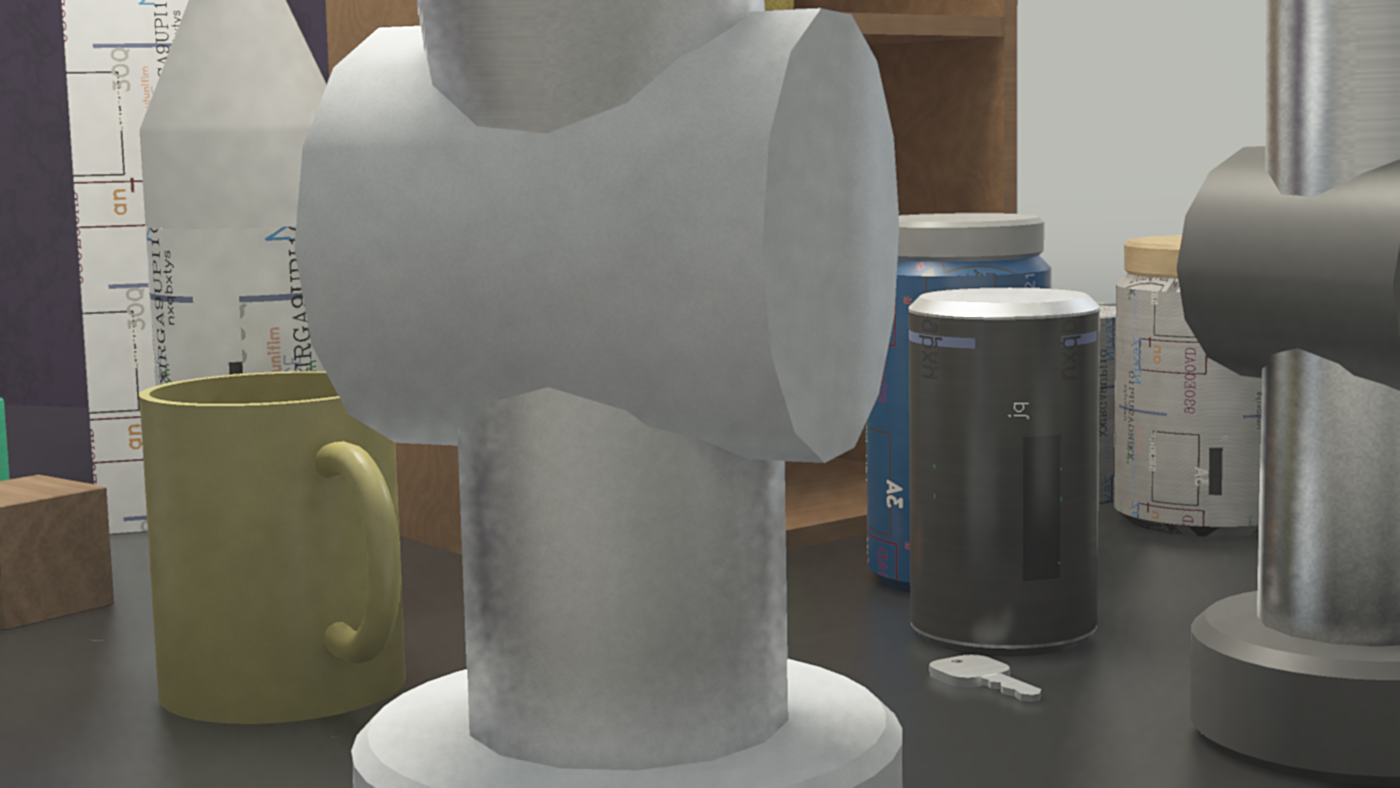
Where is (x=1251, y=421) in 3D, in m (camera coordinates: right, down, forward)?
(0.238, 0.012, 0.818)

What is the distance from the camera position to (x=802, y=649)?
26.27 inches

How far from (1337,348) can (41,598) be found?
48.3 cm

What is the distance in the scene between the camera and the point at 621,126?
411 mm

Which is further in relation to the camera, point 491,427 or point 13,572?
point 13,572

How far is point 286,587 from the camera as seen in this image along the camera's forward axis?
592mm

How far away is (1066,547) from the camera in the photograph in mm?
648

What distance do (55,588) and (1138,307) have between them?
1.531 ft

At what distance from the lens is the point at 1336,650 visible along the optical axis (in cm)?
52.7

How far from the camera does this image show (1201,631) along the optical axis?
55.8cm

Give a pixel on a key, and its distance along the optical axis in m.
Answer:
[982, 676], 0.619 m

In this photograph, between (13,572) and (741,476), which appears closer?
(741,476)

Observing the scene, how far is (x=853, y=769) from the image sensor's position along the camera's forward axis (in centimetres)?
44.3

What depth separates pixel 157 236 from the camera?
27.39 inches

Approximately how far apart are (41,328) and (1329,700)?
13.107 feet

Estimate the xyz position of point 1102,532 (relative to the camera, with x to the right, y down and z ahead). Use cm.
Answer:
(17.9, 6.2, 84.5)

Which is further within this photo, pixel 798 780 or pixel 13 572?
pixel 13 572

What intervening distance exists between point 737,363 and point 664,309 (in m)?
0.020
